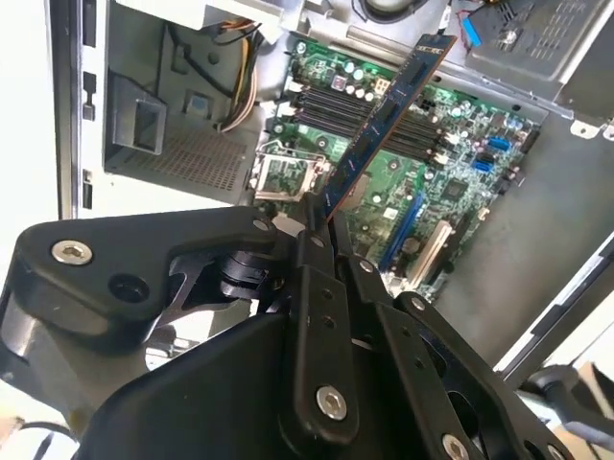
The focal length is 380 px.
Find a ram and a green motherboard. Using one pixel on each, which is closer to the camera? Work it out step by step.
Ram: at (383, 115), depth ≈ 14.1 cm
Green motherboard: at (461, 163), depth ≈ 37.6 cm
Comparison: 14.1 < 37.6
Answer: ram
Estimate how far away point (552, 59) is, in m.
0.225
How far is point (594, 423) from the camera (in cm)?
54.3
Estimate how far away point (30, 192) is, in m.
0.215
